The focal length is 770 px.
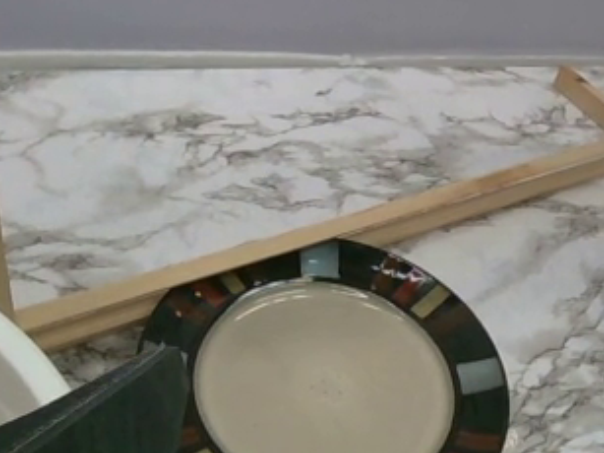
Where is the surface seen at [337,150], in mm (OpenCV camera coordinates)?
(31, -64, 663)

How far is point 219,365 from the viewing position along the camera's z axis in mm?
471

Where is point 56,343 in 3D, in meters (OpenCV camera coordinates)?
(-0.138, 0.067, 0.462)

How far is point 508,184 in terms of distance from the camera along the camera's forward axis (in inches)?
24.06

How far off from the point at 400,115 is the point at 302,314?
27.8 cm

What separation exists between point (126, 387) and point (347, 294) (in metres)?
0.40

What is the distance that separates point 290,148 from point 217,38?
156mm

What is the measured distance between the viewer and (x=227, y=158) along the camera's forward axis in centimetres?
63.1

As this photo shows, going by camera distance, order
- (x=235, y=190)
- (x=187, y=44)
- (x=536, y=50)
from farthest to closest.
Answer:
(x=536, y=50), (x=187, y=44), (x=235, y=190)

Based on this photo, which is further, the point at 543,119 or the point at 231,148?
the point at 543,119

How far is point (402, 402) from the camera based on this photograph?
18.46 inches

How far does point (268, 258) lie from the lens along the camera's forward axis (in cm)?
52.0

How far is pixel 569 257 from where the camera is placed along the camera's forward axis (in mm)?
608

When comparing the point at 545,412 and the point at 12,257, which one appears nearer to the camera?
the point at 545,412

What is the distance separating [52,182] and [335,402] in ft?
0.87

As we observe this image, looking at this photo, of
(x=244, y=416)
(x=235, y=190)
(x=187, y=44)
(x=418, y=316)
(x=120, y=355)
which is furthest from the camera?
(x=187, y=44)

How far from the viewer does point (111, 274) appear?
0.53 meters

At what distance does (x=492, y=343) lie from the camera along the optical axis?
1.613 ft

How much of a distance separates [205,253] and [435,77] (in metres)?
0.34

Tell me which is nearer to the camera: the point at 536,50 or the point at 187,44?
the point at 187,44

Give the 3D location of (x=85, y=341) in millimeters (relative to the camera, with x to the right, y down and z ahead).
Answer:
(-127, 69, 479)

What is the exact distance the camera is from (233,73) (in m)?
0.72

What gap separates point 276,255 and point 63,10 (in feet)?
1.04
